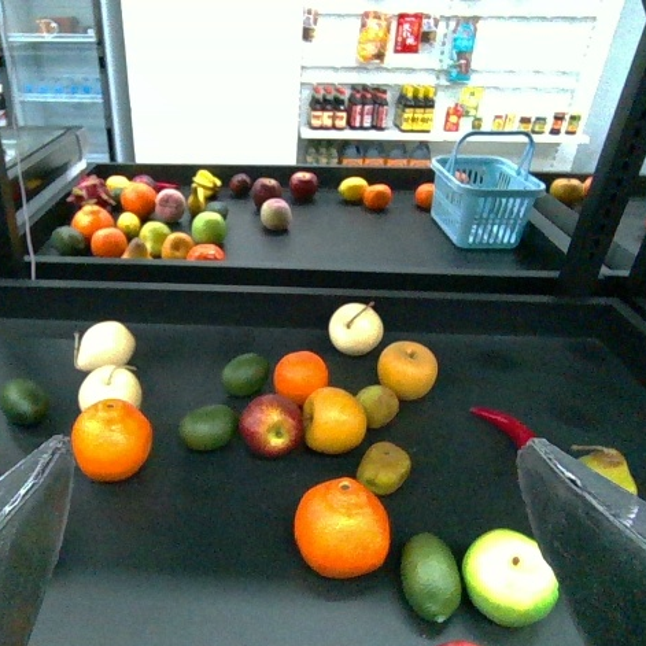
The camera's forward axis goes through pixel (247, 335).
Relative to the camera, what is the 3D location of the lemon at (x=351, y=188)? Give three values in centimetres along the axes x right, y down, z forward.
[30.0, -42.4, 157.0]
